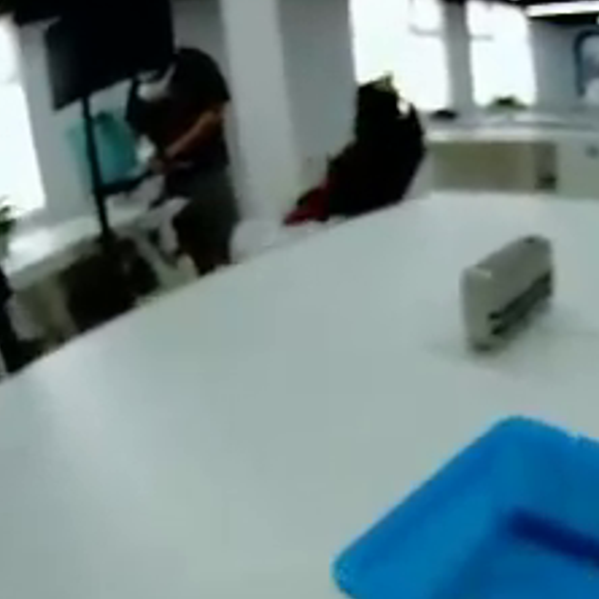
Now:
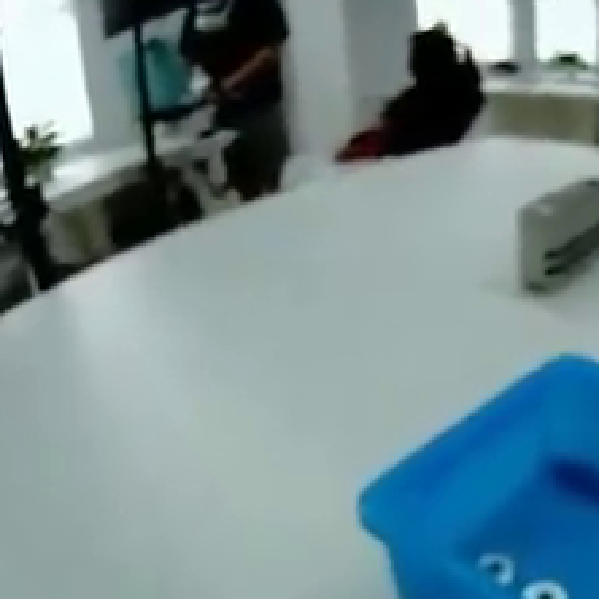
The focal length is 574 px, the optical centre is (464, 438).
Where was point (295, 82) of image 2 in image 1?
[239, 145]
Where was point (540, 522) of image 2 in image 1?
[500, 571]
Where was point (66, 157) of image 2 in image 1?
[21, 230]
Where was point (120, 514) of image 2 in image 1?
[114, 591]
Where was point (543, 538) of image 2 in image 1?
[503, 585]
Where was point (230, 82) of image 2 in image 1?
[174, 149]
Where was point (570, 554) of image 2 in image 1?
[529, 597]
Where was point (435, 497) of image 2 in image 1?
[402, 558]
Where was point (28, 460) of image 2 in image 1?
[19, 543]
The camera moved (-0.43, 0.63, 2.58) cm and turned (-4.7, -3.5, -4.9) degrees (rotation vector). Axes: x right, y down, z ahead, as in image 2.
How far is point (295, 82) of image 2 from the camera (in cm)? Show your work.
Same point in image 1: (239, 145)
Lens distortion: too large to triangulate
Estimated depth ≈ 308.3 cm
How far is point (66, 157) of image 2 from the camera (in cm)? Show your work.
Same point in image 1: (21, 230)
Lens distortion: too large to triangulate
Estimated depth ≈ 264.2 cm
